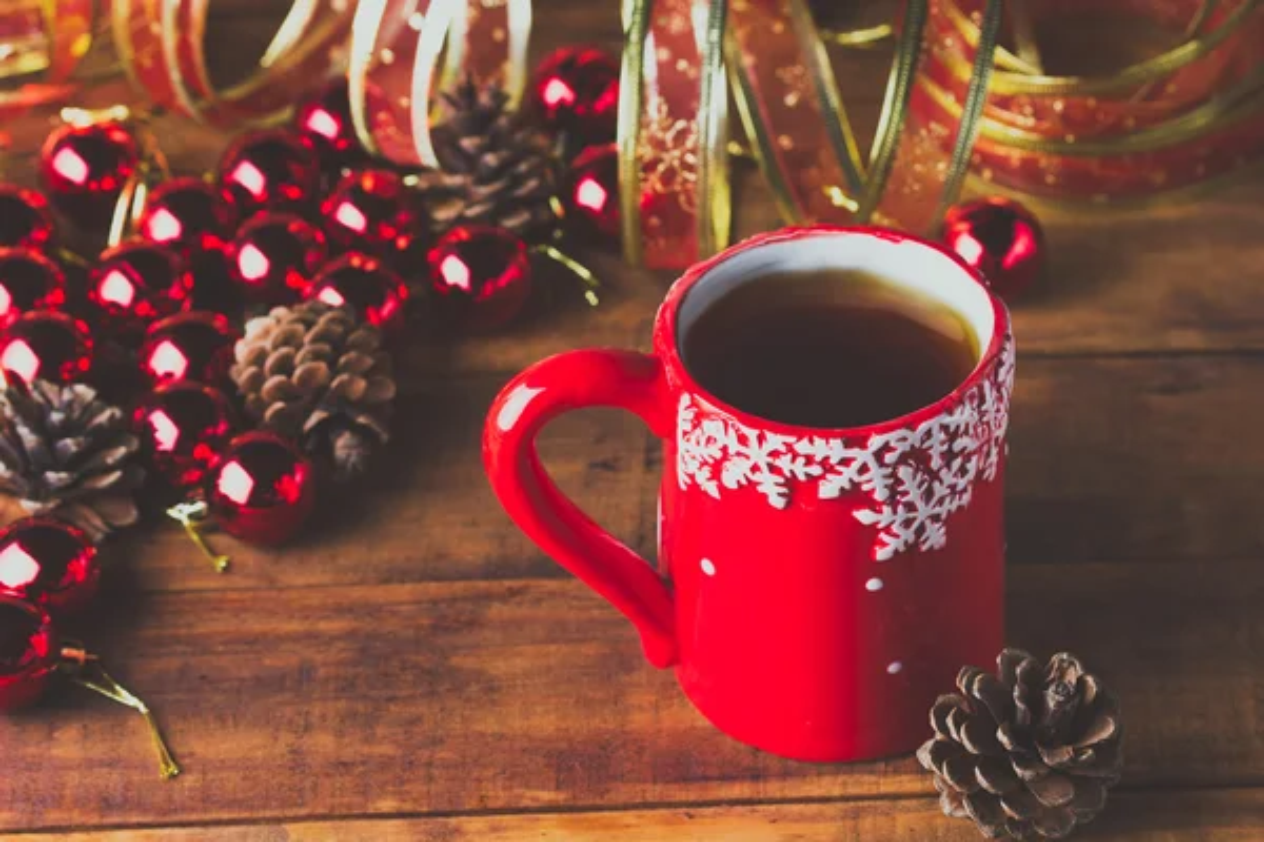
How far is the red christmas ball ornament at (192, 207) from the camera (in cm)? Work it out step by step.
Opposite edges: (139, 219), (234, 219)
Physical span ≈ 2.9 cm
Span in pixels = 234 − 139 = 95 px
Focal length ≈ 2800 px
Distance from the camera = focal length × physical span ÷ span in pixels = 2800 × 2.9 ÷ 95 = 85.5 cm
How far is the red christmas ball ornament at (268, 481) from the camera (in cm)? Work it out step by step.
Opposite edges: (261, 430), (261, 545)
Physical span ≈ 3.2 cm
Span in pixels = 545 − 430 = 115 px
Distance from the camera = focal length × physical span ÷ span in pixels = 2800 × 3.2 ÷ 115 = 77.9 cm
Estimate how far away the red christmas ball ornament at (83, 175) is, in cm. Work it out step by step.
Opposite edges: (91, 123), (91, 229)
Physical span ≈ 3.4 cm
Span in pixels = 229 − 123 = 106 px
Distance from the camera = focal length × physical span ÷ span in pixels = 2800 × 3.4 ÷ 106 = 89.8 cm
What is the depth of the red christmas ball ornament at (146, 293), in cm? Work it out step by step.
Opposite edges: (92, 306), (183, 261)
Physical span ≈ 3.0 cm
Span in pixels = √((183 − 92)² + (306 − 261)²) = 102 px
Distance from the camera = focal length × physical span ÷ span in pixels = 2800 × 3.0 ÷ 102 = 82.4 cm
